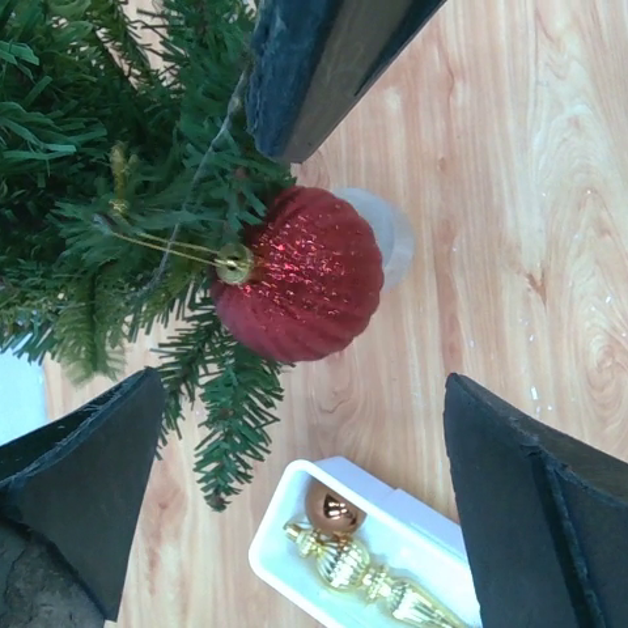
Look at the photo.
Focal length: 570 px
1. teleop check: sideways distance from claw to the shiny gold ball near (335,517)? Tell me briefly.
My estimate is 0.02m right.
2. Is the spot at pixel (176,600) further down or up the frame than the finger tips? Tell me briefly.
In the frame, the spot at pixel (176,600) appears further down.
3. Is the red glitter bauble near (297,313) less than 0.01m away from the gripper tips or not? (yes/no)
No.
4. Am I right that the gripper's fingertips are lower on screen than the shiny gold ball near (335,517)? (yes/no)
No.
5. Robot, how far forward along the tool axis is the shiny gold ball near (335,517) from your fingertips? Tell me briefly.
0.07m more.
